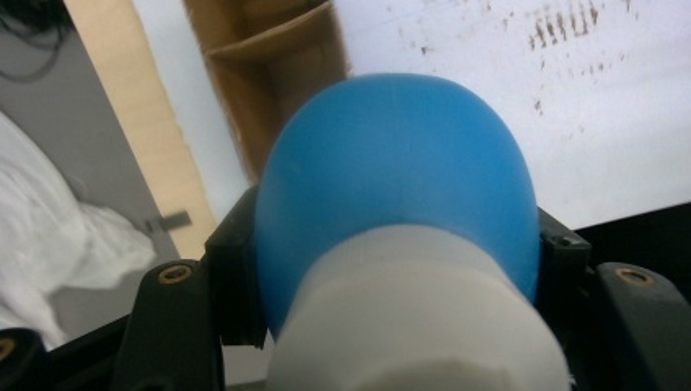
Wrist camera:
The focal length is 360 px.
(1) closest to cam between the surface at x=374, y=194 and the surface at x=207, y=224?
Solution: the surface at x=374, y=194
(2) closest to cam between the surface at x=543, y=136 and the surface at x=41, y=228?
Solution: the surface at x=543, y=136
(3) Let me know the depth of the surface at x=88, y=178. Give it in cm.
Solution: 119.6 cm
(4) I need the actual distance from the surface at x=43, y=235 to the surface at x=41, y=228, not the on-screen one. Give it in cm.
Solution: 2.2 cm
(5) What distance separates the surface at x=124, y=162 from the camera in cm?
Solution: 117.5 cm
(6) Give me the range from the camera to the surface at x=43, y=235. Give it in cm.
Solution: 116.9 cm
